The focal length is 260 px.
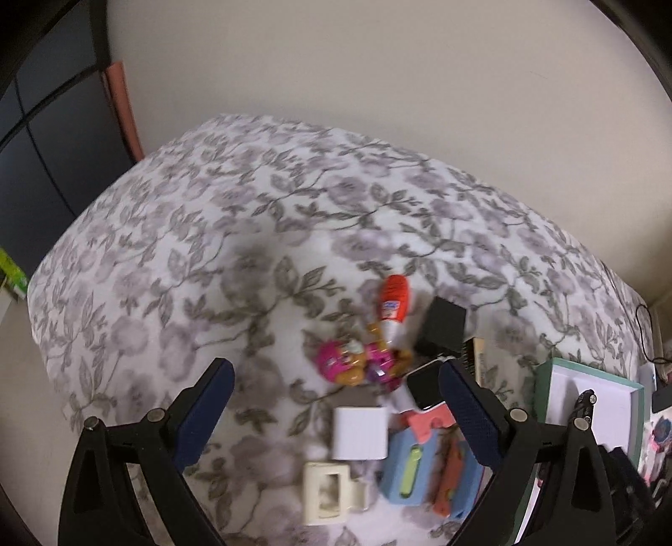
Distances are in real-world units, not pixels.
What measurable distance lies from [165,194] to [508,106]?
616 millimetres

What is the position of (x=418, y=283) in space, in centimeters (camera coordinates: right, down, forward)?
(9.0, 1.1, 27.3)

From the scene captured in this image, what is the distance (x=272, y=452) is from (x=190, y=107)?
100.9 centimetres

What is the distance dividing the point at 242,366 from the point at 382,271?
0.573 ft

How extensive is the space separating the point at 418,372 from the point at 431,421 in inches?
1.91

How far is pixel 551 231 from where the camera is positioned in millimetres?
349

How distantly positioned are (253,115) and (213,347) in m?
0.598

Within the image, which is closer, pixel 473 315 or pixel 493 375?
pixel 493 375

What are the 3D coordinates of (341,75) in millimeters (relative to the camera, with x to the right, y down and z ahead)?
(11, -413, 424)

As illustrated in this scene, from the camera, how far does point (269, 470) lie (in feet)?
0.529

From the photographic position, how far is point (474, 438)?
2.72 inches

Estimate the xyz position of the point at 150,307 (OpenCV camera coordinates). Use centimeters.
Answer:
(-21.5, 3.6, 24.2)

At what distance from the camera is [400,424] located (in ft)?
0.620

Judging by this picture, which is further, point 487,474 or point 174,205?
point 174,205

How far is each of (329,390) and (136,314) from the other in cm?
23.8

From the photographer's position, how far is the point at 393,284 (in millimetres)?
250

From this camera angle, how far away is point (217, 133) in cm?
50.4

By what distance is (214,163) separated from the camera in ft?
1.360

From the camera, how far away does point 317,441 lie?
179mm

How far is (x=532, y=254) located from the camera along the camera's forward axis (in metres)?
0.309

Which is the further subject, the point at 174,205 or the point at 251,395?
the point at 174,205

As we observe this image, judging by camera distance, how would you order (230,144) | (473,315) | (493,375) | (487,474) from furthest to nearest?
(230,144) > (473,315) > (493,375) > (487,474)

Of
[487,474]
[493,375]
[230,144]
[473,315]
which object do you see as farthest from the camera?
[230,144]
